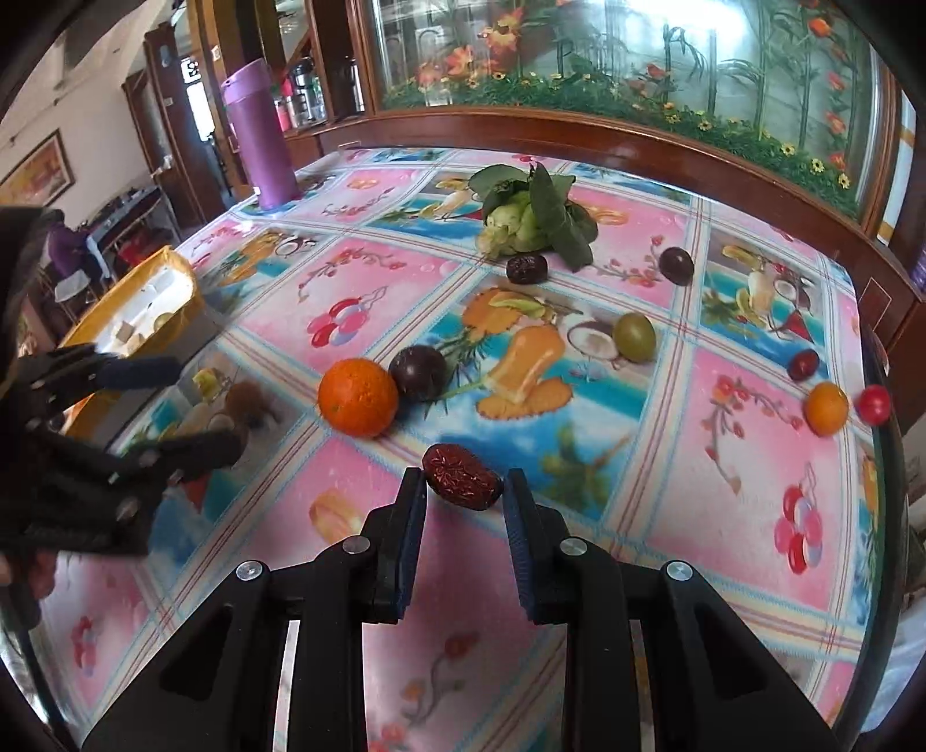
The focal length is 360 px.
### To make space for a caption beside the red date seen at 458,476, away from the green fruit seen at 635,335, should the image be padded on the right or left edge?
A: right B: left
B

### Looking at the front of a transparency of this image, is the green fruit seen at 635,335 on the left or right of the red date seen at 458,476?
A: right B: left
A

